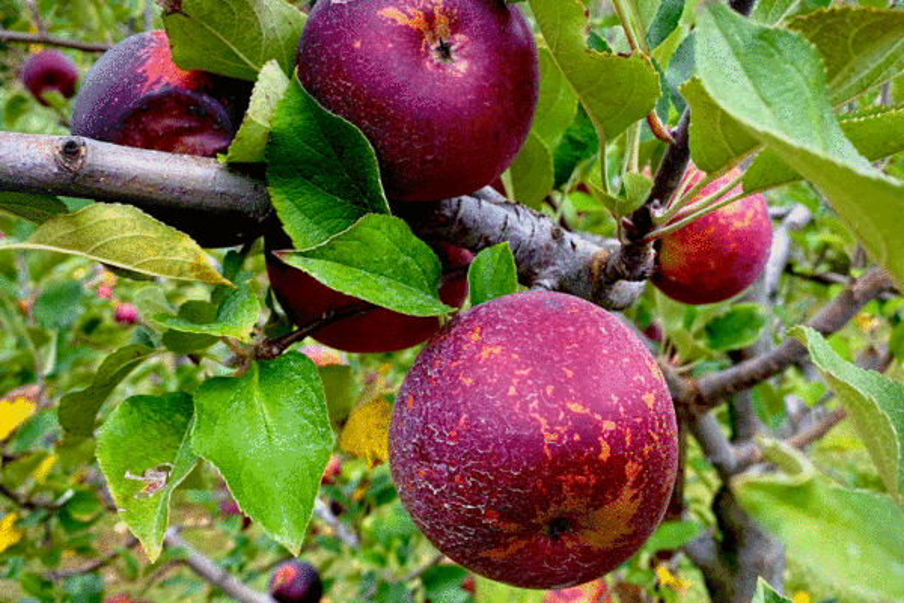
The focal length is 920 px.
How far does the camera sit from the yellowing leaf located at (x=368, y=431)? 357 mm
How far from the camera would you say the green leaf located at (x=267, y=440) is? 275 mm
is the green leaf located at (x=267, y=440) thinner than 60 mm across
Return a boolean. True
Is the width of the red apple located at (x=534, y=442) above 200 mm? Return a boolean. False
